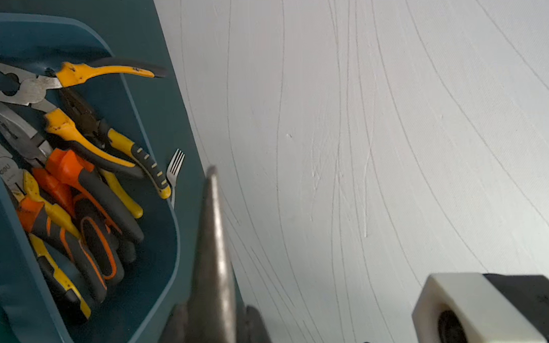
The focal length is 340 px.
the point at 448,295 z distance from camera: 0.139 meters
proximity winner the point at 19,118 vs the point at 489,23: The point at 19,118
the point at 5,82 z distance from camera: 0.241 meters
the point at 1,336 compared to the point at 377,125, nearer: The point at 1,336
straight-line distance the point at 31,45 to the point at 448,295: 0.317 meters
the point at 31,45 distance from viewpoint: 0.249 meters
